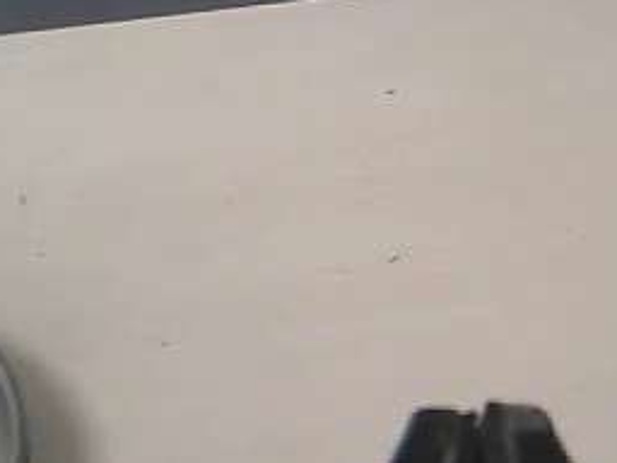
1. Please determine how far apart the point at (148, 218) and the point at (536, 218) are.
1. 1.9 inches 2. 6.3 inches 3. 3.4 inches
2.
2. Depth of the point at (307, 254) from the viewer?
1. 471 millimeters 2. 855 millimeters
1.
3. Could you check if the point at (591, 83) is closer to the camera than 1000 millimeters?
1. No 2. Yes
2.
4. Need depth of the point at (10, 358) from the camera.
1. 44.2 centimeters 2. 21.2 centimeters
1.
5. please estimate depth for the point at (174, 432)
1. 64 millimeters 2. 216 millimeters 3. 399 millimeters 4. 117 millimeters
3.
